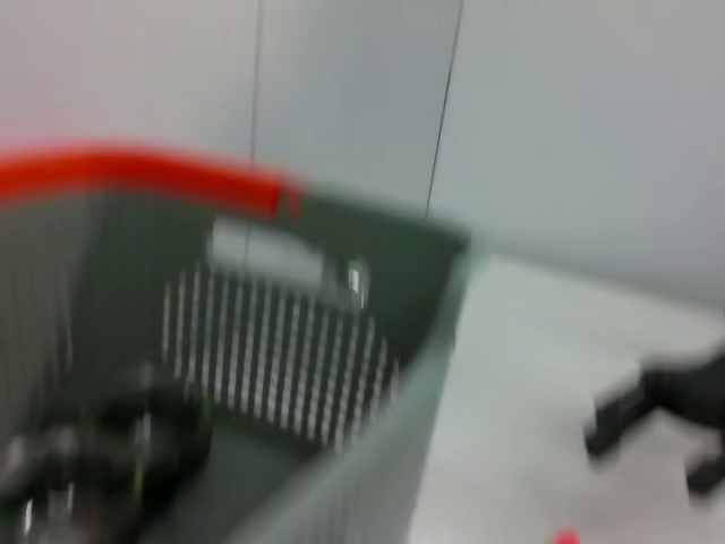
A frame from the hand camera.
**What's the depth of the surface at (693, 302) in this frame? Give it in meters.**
0.87 m from the camera.

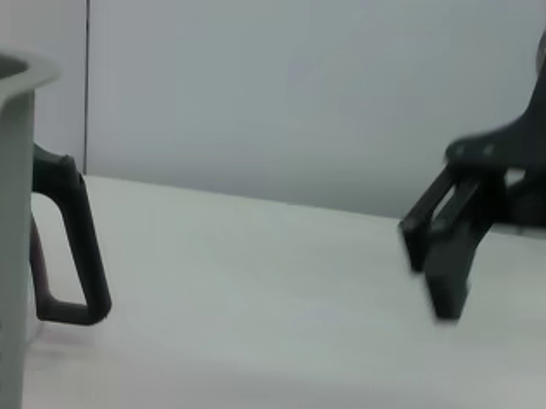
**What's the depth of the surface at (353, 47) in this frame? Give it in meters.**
0.91 m from the camera.

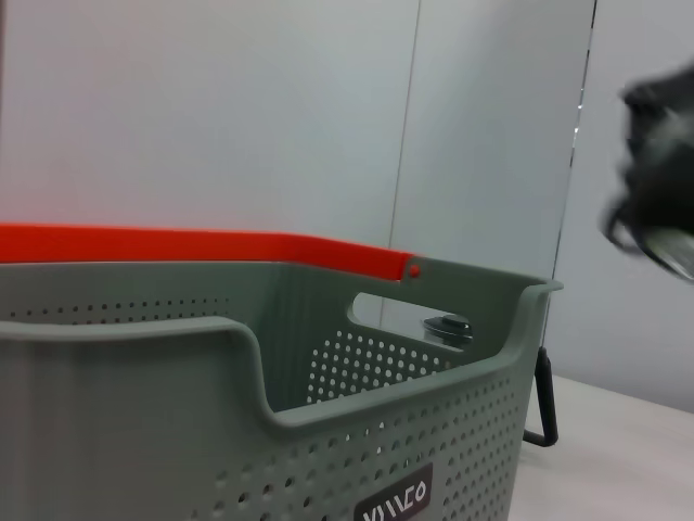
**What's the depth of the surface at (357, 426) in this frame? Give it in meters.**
0.26 m from the camera.

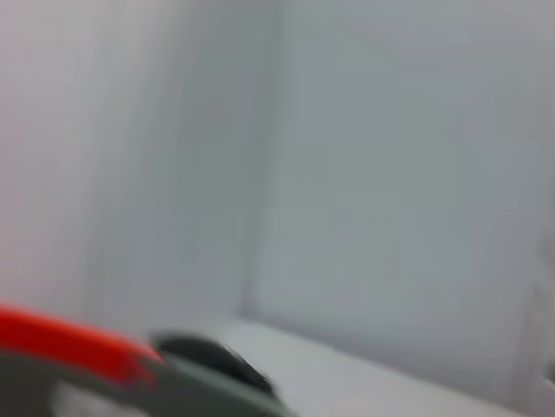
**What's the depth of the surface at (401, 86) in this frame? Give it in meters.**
0.90 m from the camera.

